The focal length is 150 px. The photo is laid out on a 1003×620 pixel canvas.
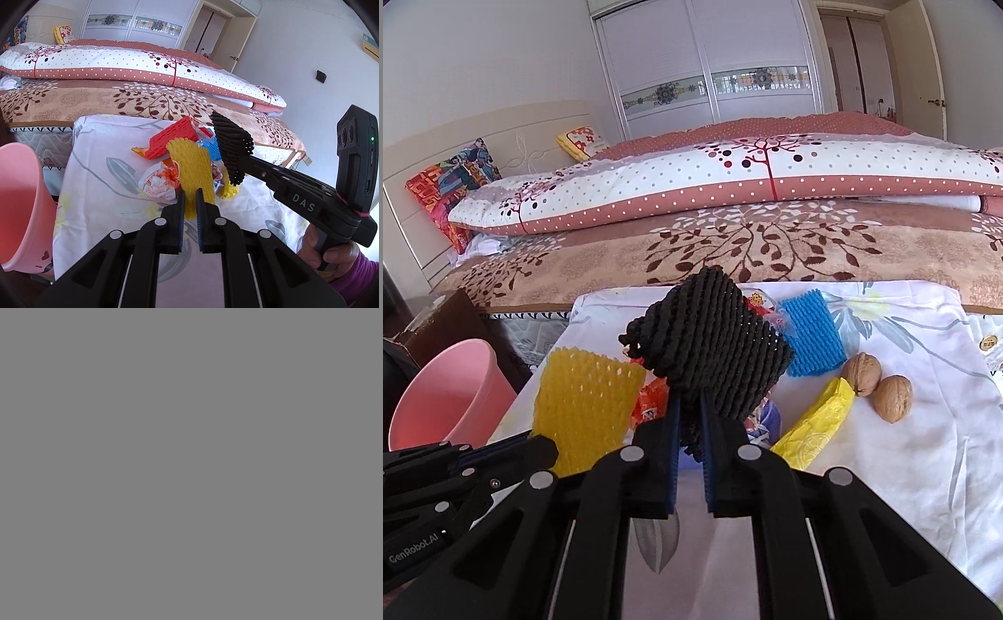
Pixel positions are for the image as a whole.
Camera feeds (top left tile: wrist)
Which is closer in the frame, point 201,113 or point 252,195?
point 252,195

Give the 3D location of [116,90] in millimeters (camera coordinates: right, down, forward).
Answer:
(-233, -207, 386)

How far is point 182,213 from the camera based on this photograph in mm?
89

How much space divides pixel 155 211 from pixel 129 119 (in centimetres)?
22.5

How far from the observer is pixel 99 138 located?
9.74 inches

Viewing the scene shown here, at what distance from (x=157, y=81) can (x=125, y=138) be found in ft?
1.131

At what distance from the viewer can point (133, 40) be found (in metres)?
1.641

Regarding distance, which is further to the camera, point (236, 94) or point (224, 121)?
point (236, 94)

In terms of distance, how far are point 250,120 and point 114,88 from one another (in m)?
0.575

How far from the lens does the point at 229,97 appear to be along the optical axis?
0.682 meters

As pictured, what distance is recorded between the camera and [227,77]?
2.008 feet

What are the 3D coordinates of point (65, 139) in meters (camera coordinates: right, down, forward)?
(-0.340, -0.046, 0.291)

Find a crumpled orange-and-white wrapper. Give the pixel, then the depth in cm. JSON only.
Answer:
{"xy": [160, 178], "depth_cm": 19.5}

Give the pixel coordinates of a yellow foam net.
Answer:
(193, 171)

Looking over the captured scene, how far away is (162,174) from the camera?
0.648 feet

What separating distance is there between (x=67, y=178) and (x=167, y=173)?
0.160 metres

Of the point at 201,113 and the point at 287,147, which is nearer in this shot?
the point at 201,113

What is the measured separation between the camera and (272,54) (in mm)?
1600

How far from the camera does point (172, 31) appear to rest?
1.718 meters

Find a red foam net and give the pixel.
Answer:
(173,136)
